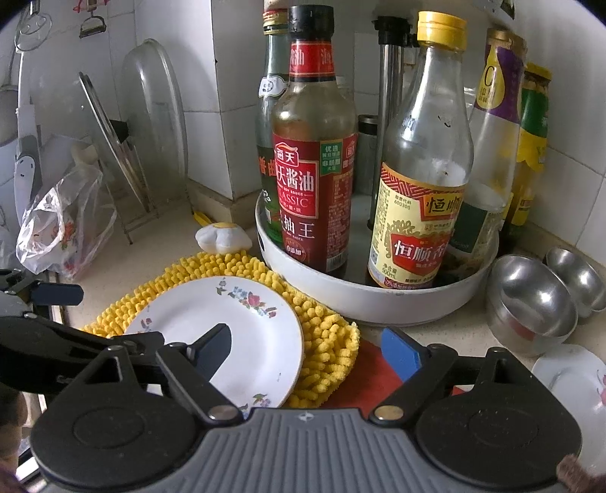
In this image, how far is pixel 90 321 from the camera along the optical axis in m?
0.265

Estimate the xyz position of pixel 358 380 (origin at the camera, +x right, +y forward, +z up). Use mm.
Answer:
(45, 216, -98)

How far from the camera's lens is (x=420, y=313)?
235 millimetres

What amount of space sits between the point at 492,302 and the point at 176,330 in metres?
0.294

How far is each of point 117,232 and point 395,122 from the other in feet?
1.431

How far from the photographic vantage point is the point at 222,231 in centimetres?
31.1

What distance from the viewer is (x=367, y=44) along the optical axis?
14.65 inches

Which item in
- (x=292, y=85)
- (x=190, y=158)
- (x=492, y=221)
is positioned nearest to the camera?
(x=292, y=85)

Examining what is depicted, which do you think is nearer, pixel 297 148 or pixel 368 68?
pixel 297 148

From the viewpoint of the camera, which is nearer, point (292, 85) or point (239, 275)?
point (292, 85)

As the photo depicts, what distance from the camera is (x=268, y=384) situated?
193 mm

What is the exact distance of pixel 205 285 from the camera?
0.276 metres

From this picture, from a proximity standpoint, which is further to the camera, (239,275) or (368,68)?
(368,68)

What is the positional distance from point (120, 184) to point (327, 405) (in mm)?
393

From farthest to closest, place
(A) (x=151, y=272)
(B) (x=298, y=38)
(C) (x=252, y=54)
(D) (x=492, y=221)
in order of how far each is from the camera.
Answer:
(A) (x=151, y=272) > (C) (x=252, y=54) > (D) (x=492, y=221) > (B) (x=298, y=38)

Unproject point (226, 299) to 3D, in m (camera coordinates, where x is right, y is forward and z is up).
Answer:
(-0.075, 0.266, -0.037)

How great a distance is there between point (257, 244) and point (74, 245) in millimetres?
282

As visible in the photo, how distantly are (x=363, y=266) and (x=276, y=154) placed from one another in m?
0.152

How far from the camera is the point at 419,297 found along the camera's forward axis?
0.220 m

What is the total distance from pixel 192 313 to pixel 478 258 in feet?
0.917

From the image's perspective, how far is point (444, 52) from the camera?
0.383 feet

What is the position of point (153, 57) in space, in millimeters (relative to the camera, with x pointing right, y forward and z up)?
(-196, 257, 267)

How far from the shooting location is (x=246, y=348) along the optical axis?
22.6 centimetres
